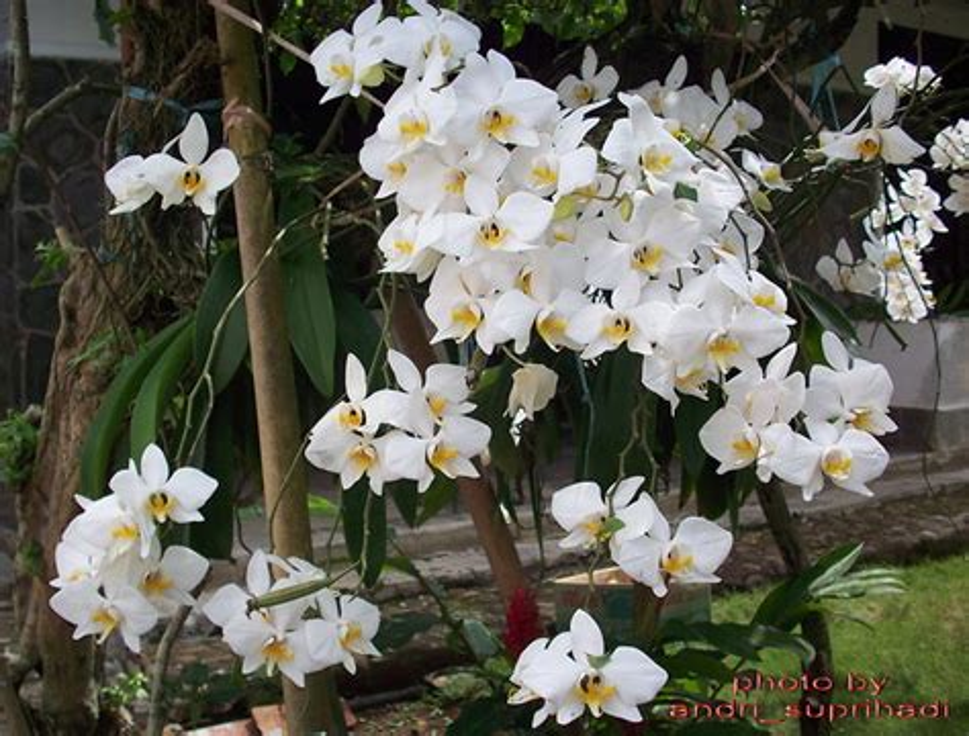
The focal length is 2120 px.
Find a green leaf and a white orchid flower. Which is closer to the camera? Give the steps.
Green leaf: pixel (119, 409), depth ≈ 171.0 cm
White orchid flower: pixel (593, 677), depth ≈ 131.1 cm
Compare the depths: 131.1 < 171.0
Answer: white orchid flower
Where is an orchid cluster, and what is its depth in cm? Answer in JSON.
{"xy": [131, 553], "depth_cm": 134.2}
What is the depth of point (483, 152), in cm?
134.4
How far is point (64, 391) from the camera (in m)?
1.995
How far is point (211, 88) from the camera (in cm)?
183.9
